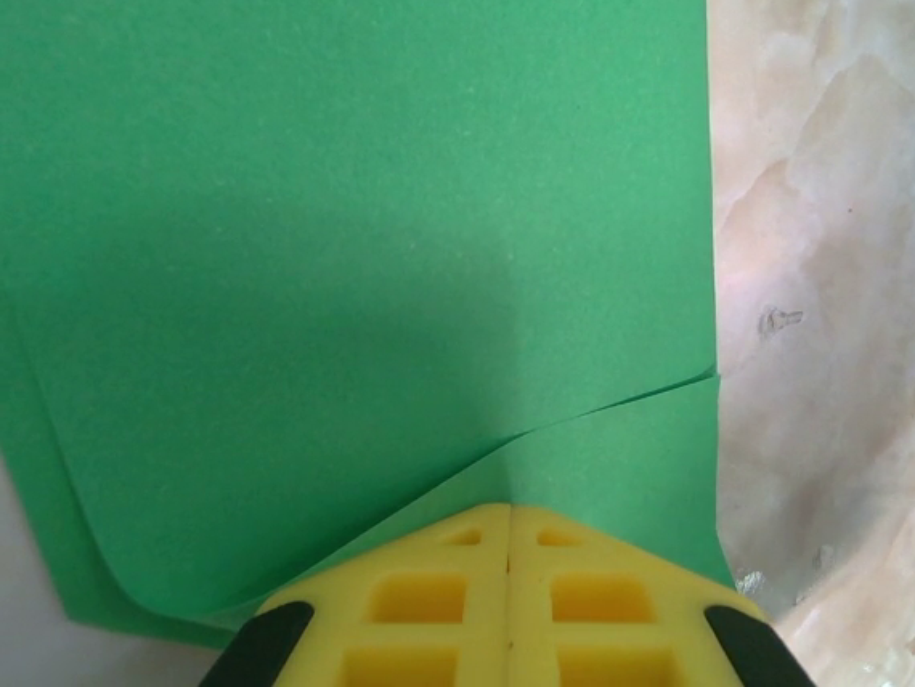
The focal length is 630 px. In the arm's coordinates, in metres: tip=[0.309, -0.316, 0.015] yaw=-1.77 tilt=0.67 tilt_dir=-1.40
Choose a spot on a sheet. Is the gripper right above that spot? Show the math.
Sheet: at (355, 206)
Where the gripper would land: (503, 533)
Error right in the image ≈ -0.020 m
Error up in the image ≈ 0.050 m
Image right, in the arm's axes = (cos(yaw), sin(yaw)) = (cos(-1.77), sin(-1.77)) = (-0.198, -0.980)
Image up, in the arm's axes = (-sin(yaw), cos(yaw)) = (0.980, -0.198)
Move = error right * image right + error up * image up = -0.020 * (-0.198, -0.980) + 0.050 * (0.980, -0.198) = (0.053, 0.010) m
Target = tip + move = (0.309, -0.316) + (0.053, 0.010) = (0.362, -0.306) m
Distance to move = sqrt(0.053^2 + 0.010^2) = 0.054 m
Lined up (within 0.02 m)? 0.054 >= 0.02, so no
